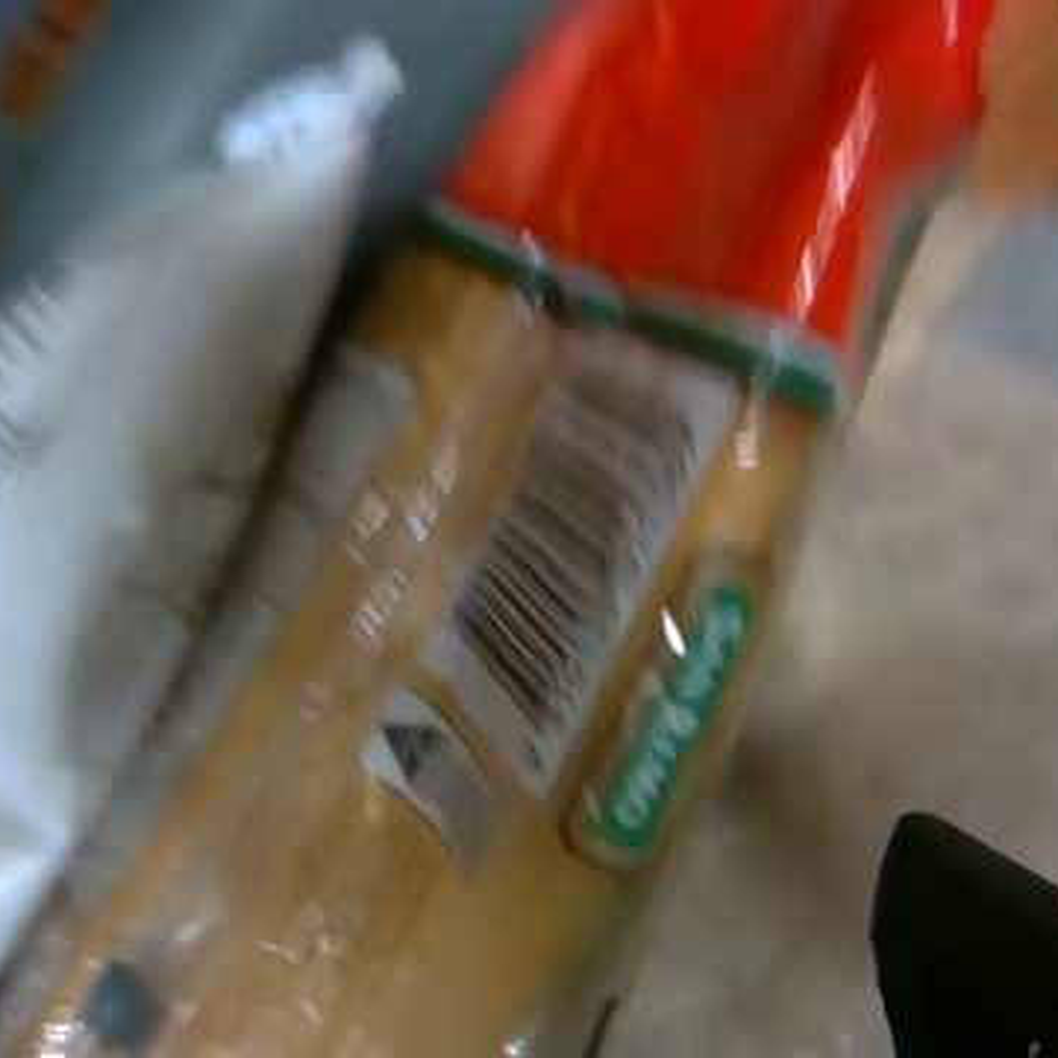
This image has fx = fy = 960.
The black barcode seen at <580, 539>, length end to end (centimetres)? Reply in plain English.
The longest measurement of the black barcode seen at <580, 539> is around 3.7 cm.

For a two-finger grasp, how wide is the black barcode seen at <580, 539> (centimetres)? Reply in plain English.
Width-wise, the black barcode seen at <580, 539> comes in at 1.7 cm.

